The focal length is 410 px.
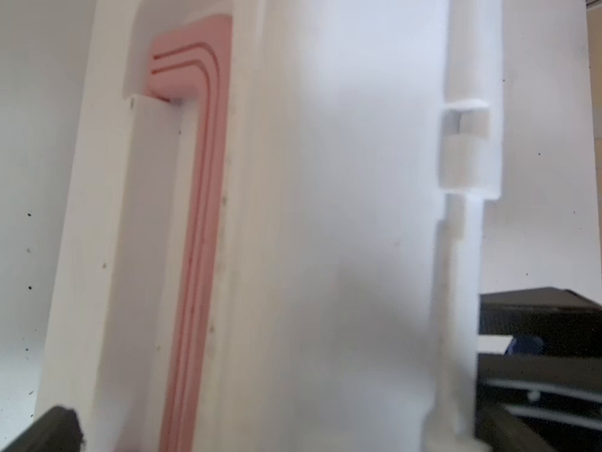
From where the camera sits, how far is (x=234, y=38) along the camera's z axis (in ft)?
0.251

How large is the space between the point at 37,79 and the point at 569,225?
0.610 meters

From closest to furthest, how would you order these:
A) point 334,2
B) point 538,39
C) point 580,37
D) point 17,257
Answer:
point 334,2
point 17,257
point 538,39
point 580,37

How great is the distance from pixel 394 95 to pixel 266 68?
0.085ft

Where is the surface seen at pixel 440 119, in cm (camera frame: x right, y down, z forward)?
(2.9, -2.1, 8.5)

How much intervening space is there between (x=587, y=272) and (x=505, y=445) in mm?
599

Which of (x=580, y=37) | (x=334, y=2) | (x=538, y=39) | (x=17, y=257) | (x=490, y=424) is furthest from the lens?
(x=580, y=37)

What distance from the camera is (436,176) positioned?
8.5 cm

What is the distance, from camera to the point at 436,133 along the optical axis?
84 millimetres

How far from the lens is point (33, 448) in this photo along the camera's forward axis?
79mm

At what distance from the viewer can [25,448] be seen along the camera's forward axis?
0.078 m

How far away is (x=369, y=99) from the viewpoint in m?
0.076

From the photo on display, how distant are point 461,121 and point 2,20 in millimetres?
264

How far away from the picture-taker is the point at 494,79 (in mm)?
86

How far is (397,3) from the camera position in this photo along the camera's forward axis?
7.8 cm

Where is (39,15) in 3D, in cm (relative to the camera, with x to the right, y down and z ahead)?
(-15.9, -11.9, 23.0)

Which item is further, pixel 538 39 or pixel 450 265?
pixel 538 39

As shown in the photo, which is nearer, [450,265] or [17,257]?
[450,265]

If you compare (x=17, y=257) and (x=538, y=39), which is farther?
(x=538, y=39)

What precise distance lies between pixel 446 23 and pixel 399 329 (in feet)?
0.196

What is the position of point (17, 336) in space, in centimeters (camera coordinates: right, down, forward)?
(-16.3, 5.9, 22.7)

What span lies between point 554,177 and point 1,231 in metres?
0.590

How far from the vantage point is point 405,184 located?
8.1 cm
